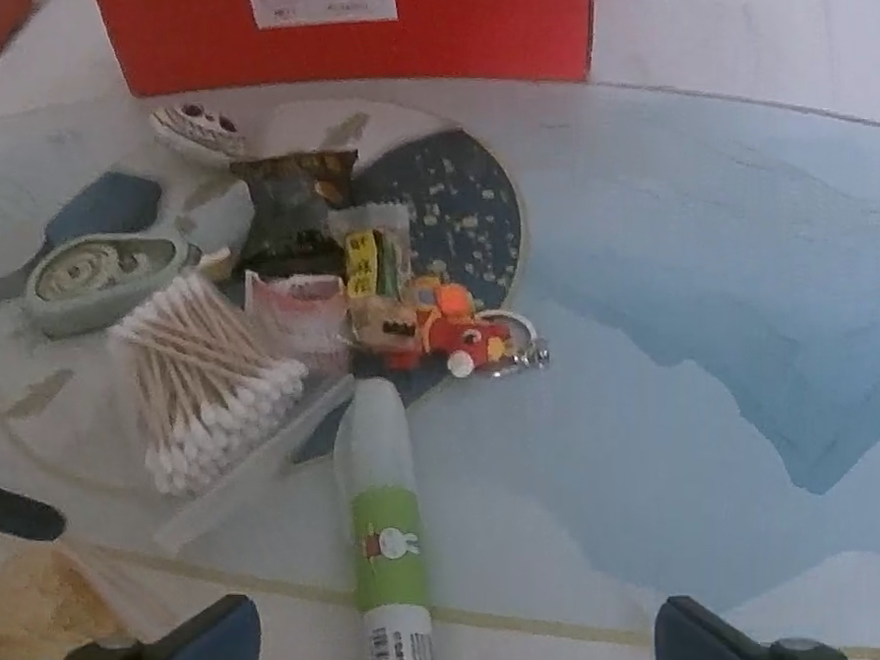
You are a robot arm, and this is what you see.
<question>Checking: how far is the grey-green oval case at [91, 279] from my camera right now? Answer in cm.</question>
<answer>It's roughly 27.4 centimetres from the lens.</answer>
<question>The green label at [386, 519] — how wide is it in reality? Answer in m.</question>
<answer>I'd put it at 0.018 metres.</answer>
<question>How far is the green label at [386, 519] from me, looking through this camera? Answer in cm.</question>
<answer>I'd say 19.8 centimetres.</answer>
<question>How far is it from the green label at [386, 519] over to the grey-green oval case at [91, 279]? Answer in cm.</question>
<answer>Close to 17.8 centimetres.</answer>
